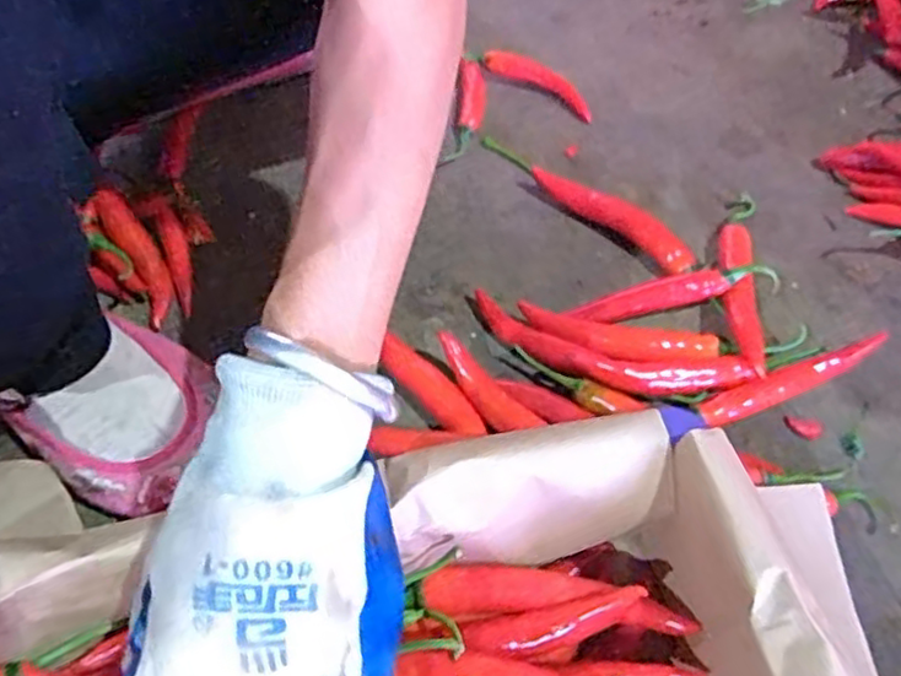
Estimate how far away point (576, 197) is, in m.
0.57
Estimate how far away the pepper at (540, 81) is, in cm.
66.0
